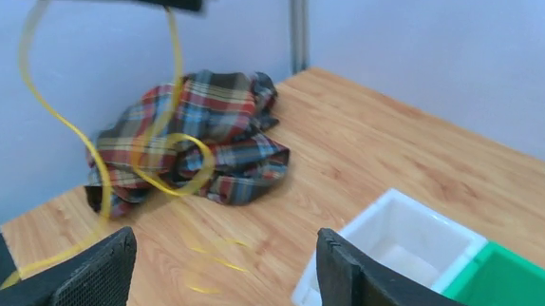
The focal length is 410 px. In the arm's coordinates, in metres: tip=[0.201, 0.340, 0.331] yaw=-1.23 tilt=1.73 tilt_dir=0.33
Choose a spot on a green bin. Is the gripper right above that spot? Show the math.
Green bin: pixel (502, 284)
Going straight down, the gripper lands: below the image
Gap right in the image ≈ 0.255 m
Gap up in the image ≈ 0.161 m
Image right, in the arm's axes = (cos(yaw), sin(yaw)) = (cos(-1.23), sin(-1.23)) = (0.334, -0.942)
Image up, in the arm's axes = (-sin(yaw), cos(yaw)) = (0.942, 0.334)
Move = gap right * image right + gap up * image up = 0.255 * (0.334, -0.942) + 0.161 * (0.942, 0.334) = (0.237, -0.186) m
New position = tip + move = (0.201, 0.340) + (0.237, -0.186) = (0.438, 0.154) m
Length of the move = sqrt(0.237^2 + (-0.186)^2) = 0.301 m
Lined up (within 0.02 m)? 0.301 >= 0.02, so no
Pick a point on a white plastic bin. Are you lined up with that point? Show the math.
White plastic bin: pixel (410, 239)
Going straight down, the gripper lands: below the image
Gap right in the image ≈ 0.186 m
Gap up in the image ≈ 0.243 m
Image right, in the arm's axes = (cos(yaw), sin(yaw)) = (cos(-1.23), sin(-1.23)) = (0.334, -0.942)
Image up, in the arm's axes = (-sin(yaw), cos(yaw)) = (0.942, 0.334)
Move = gap right * image right + gap up * image up = 0.186 * (0.334, -0.942) + 0.243 * (0.942, 0.334) = (0.291, -0.094) m
New position = tip + move = (0.201, 0.340) + (0.291, -0.094) = (0.492, 0.246) m
Length of the move = sqrt(0.291^2 + (-0.094)^2) = 0.306 m
Lined up (within 0.02 m)? 0.306 >= 0.02, so no
